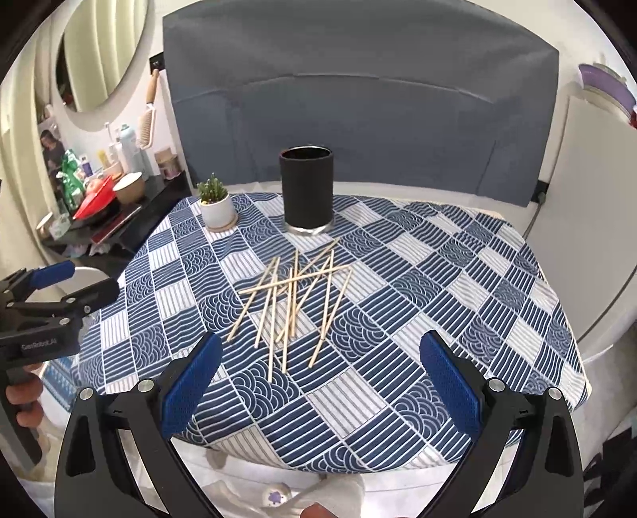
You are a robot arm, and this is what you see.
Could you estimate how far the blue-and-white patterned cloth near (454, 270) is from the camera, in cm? 42.7 centimeters.
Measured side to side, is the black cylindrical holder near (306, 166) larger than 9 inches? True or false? False.
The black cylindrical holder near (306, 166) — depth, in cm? 41.2 centimeters.
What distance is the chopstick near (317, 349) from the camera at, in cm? 32.4 centimeters.
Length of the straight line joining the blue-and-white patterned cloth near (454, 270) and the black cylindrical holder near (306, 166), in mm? 343 millimeters.
